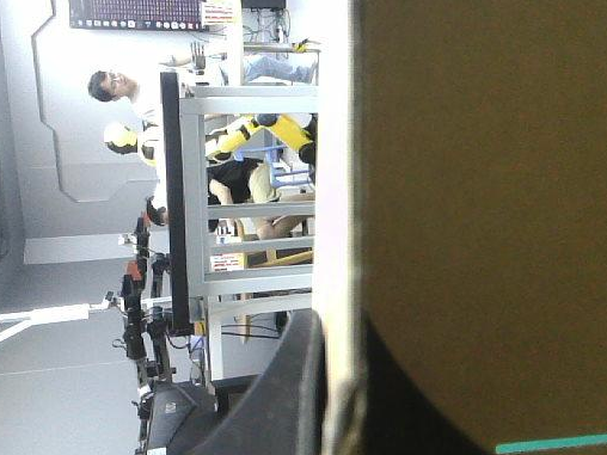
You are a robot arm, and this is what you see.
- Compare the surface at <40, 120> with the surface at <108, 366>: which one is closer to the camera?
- the surface at <108, 366>
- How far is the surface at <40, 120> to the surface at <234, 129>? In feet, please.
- 9.3 ft
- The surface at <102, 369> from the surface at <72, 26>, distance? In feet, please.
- 8.9 ft
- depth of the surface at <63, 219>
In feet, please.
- 17.7 ft
